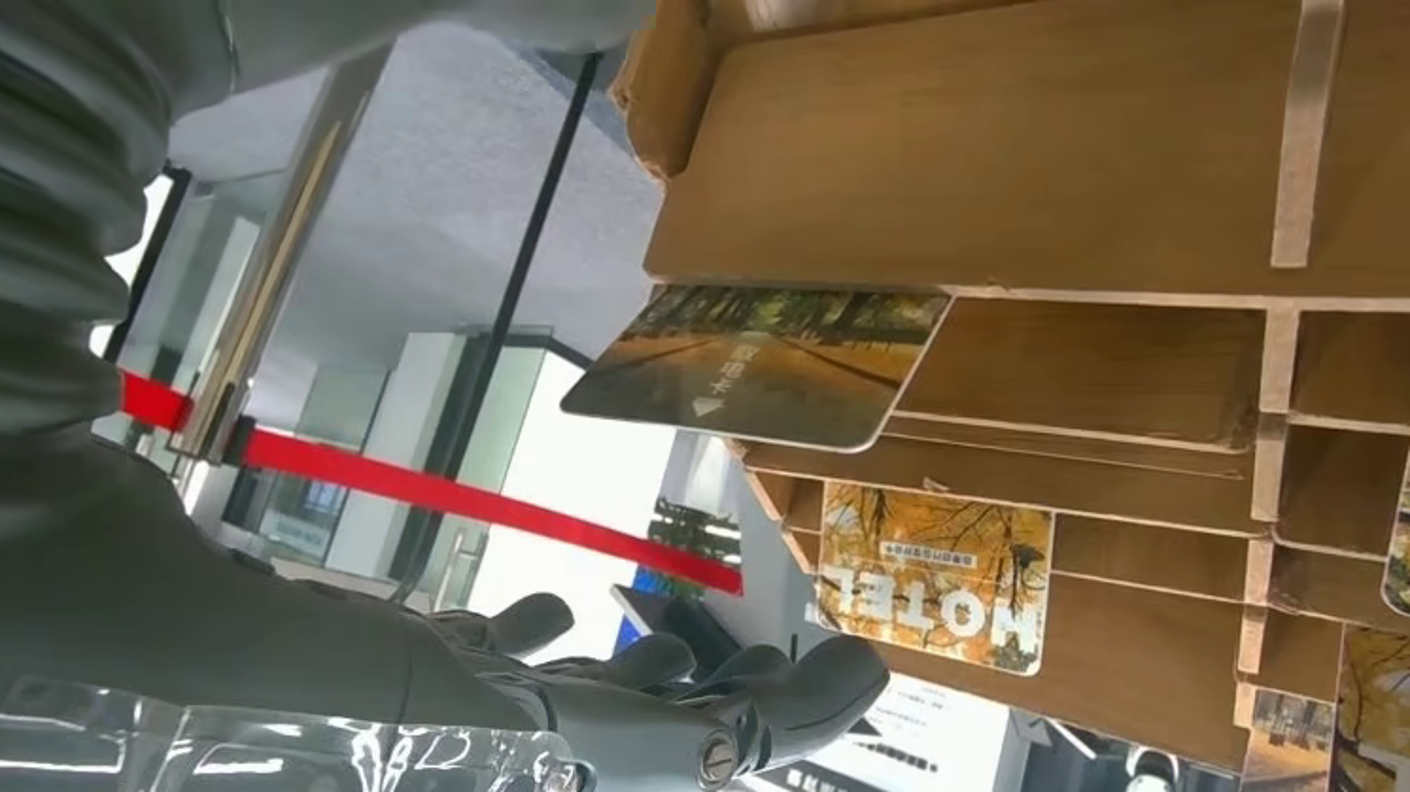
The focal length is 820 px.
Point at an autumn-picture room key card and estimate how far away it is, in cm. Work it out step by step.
Position in the image: (934, 558)
Opposite edges: (820, 560), (1048, 594)
Span in the image = √((1048 - 820)² + (594 - 560)²) = 231 px
Actual span ≈ 4.8 cm
Distance = focal length × actual span / span in the image = 820 × 4.8 / 231 = 17.0 cm
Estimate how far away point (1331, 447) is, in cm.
12.2
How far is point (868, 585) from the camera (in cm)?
17.9
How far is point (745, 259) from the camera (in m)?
0.13
